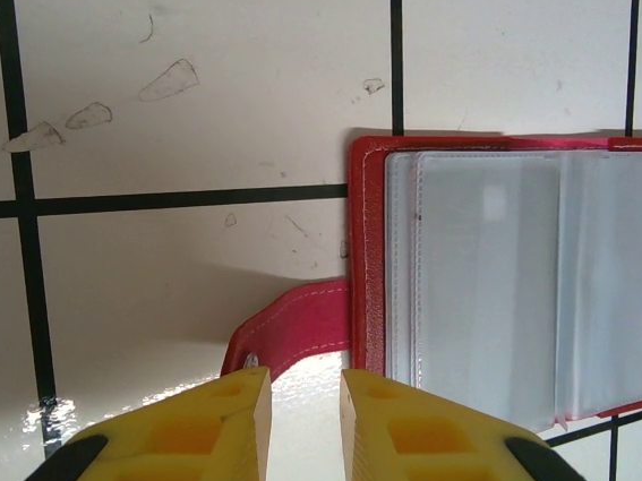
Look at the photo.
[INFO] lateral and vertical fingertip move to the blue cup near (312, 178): no blue cup in this image
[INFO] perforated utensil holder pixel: not visible
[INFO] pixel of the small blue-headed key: small blue-headed key not found
